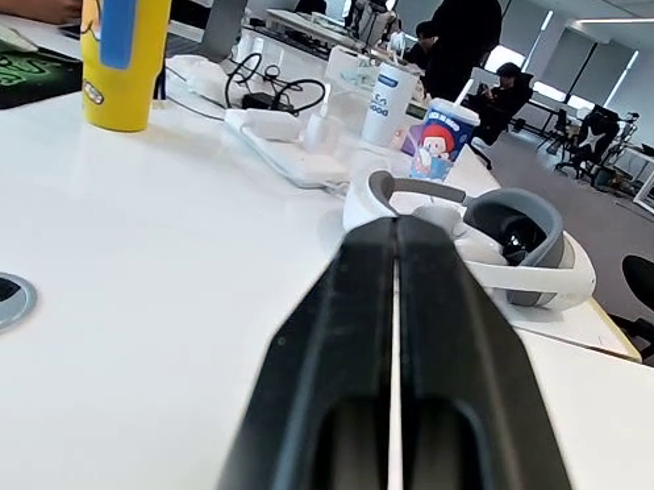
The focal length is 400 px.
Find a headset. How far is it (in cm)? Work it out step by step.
Location: (527, 265)
Edges: (365, 177), (596, 281)
Size in pixels = √((596 - 365)² + (281 - 177)²) = 253 px
Physical size ≈ 27.9 cm
Depth = focal length · physical size / size in pixels = 400 · 27.9 / 253 = 44.1 cm
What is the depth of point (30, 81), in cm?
52.6
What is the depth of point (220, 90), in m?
0.709
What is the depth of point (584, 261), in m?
0.454
